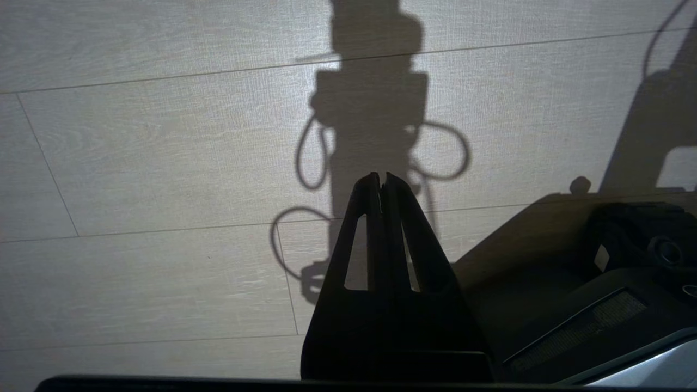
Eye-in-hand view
Point (372,59) and point (423,195) differ in depth, and the closer of them is point (372,59).
From the lens, point (471,105) is about 17 in away.
The distance of point (471,105) from point (322,107) is about 7 in.
The distance from the camera to point (189,58) is 16 in.
The distance from the camera to point (322,107) is 17 in.
Point (274,169) appears at a camera distance of 18 in.
Between point (610,181) and point (189,58), the distance is 21 in.
Measured in 3D, the distance from point (274,169) to point (423,195) is 8 in.
